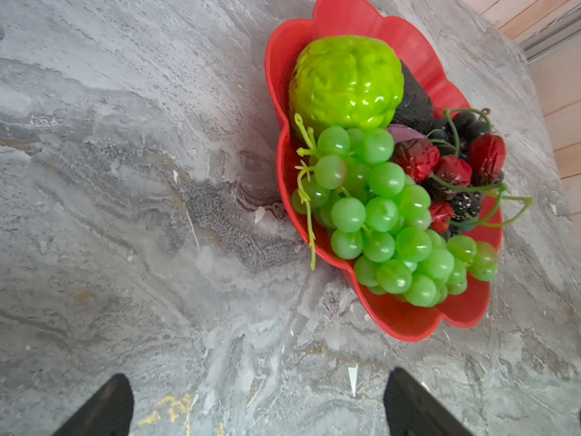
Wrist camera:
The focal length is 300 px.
For grasp planning: is the width of the bumpy lime-green ball more than 11cm? -> no
Given the red scalloped fruit bowl at (413, 324), is the bumpy lime-green ball down or up from it in the picture? -> up
Move the red scalloped fruit bowl at (413, 324), not the camera: which way, horizontally, gets it centred in the image? -> left
